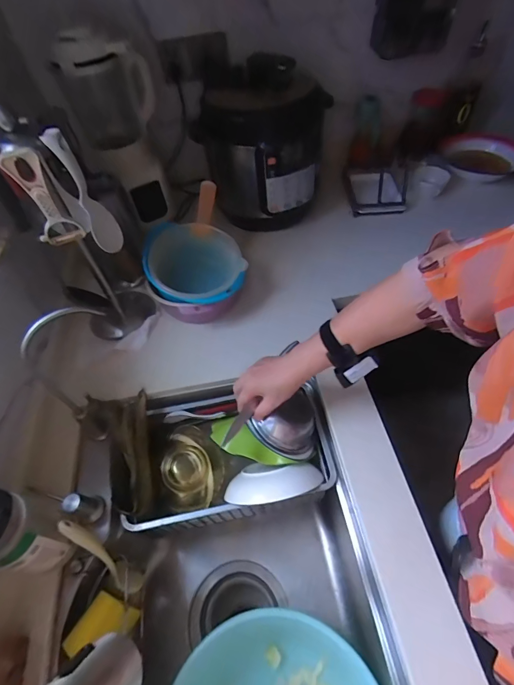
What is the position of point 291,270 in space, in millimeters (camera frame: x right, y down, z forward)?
(106, -218, 1063)

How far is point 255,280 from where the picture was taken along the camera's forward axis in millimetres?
1063

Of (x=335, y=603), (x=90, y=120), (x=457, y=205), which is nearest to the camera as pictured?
(x=335, y=603)

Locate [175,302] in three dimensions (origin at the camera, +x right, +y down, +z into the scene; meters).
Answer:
(-0.165, -0.080, 0.709)

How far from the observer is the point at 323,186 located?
3.177 ft

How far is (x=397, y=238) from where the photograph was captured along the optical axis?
40.23 inches

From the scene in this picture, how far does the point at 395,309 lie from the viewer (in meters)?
0.42

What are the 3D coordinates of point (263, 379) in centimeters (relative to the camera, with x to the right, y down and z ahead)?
(1.0, 5.7, 53.7)

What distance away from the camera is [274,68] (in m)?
0.77

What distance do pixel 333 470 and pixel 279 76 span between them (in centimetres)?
83.9

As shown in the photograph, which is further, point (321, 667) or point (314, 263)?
point (314, 263)

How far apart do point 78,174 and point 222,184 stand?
16.53 inches

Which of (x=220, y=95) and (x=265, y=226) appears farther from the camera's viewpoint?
(x=265, y=226)

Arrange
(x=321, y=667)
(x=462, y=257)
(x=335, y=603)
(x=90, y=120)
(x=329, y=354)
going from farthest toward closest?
1. (x=90, y=120)
2. (x=335, y=603)
3. (x=321, y=667)
4. (x=329, y=354)
5. (x=462, y=257)

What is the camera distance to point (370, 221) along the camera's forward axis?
3.250 ft

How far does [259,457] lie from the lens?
0.59 meters

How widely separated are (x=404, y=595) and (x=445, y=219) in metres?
0.96

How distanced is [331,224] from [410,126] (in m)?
0.43

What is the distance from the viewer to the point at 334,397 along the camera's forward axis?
643mm

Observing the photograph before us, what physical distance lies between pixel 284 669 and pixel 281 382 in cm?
49.1

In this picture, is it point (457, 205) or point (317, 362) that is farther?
point (457, 205)

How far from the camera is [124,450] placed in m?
0.61

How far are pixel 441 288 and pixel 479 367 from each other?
0.09 m
